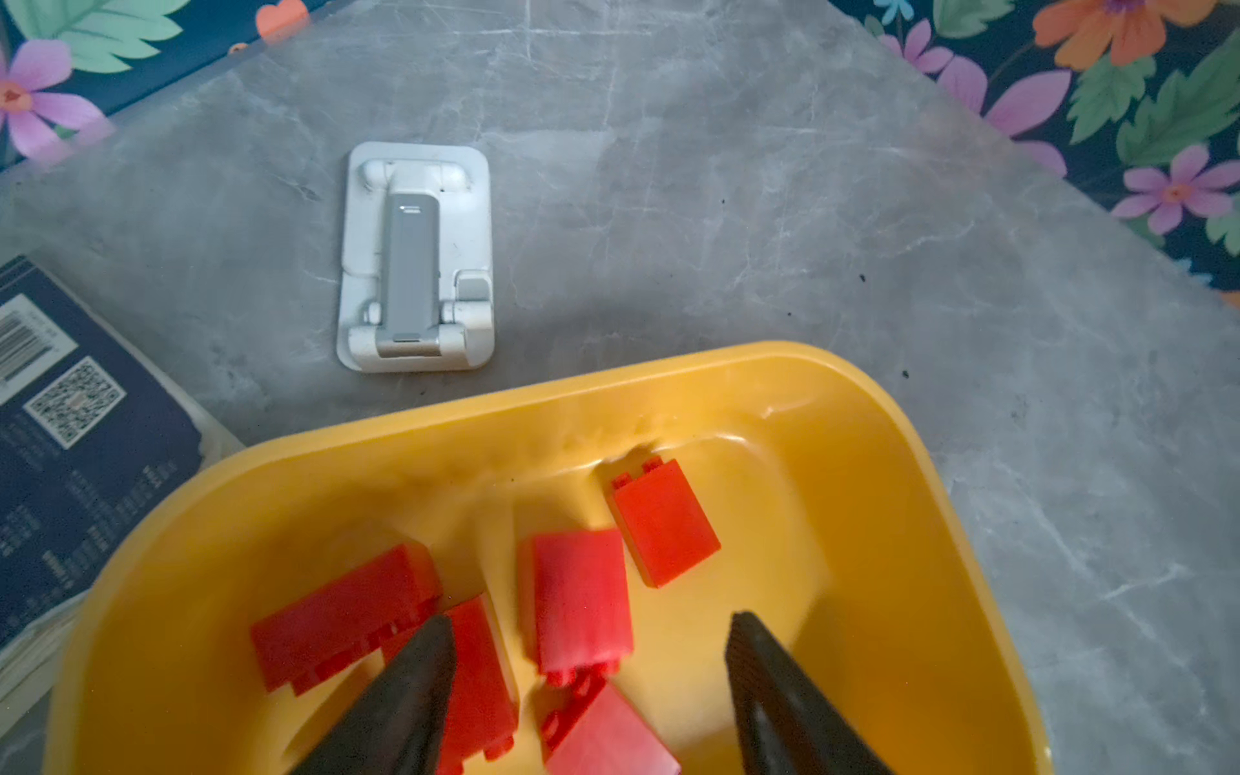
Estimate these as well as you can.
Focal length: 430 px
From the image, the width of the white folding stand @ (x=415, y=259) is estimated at 6 cm.
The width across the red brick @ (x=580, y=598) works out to 3 cm.
